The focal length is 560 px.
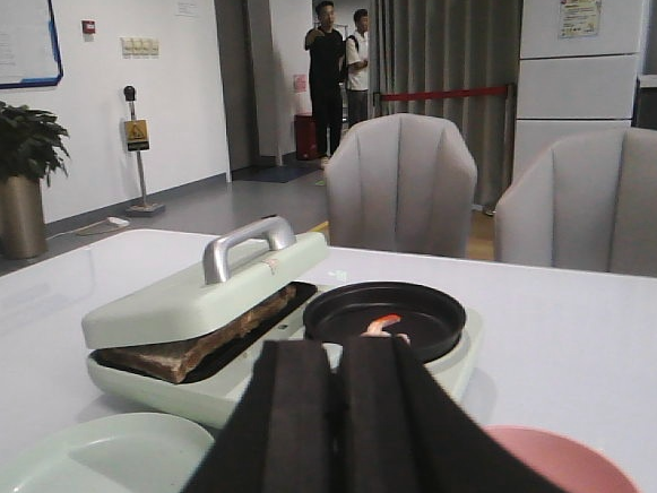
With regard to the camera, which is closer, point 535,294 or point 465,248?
point 535,294

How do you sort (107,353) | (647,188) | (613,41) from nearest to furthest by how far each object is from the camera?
(107,353) → (647,188) → (613,41)

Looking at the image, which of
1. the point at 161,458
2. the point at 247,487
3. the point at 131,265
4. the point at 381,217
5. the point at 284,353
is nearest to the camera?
the point at 247,487

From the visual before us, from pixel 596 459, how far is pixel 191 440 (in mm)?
322

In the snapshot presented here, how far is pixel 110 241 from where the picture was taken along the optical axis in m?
1.144

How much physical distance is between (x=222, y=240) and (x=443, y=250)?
139.0 cm

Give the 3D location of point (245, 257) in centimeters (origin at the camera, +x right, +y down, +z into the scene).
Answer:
(-9.1, 1.2, 61.1)

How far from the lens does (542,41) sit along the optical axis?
295.3 cm

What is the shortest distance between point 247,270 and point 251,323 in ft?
0.263

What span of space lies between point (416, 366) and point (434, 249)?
1.783 m

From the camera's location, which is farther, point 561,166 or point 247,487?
point 561,166

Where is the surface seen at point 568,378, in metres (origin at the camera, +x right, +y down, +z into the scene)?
(0.248, 0.136, 0.588)

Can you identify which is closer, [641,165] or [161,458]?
[161,458]

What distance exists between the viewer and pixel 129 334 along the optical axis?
19.85 inches

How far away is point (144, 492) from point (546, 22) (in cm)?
310.1

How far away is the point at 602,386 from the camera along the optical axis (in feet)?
1.878

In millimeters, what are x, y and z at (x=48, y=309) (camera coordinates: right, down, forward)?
(-412, 92, 823)

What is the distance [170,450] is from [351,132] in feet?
4.895

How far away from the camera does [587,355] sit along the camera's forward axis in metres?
0.629

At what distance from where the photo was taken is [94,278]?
0.935m

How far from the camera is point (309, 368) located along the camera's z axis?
0.325ft

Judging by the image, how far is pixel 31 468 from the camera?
472 millimetres

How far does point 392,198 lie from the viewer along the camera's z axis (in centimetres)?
187.8
